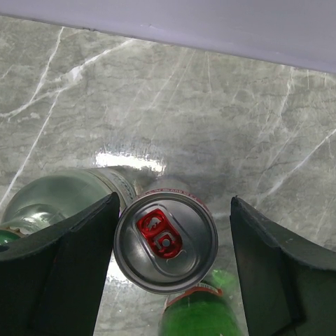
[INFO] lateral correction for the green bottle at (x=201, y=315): right
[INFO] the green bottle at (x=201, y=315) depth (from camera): 8.2 inches
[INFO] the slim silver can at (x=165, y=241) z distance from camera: 5.3 inches
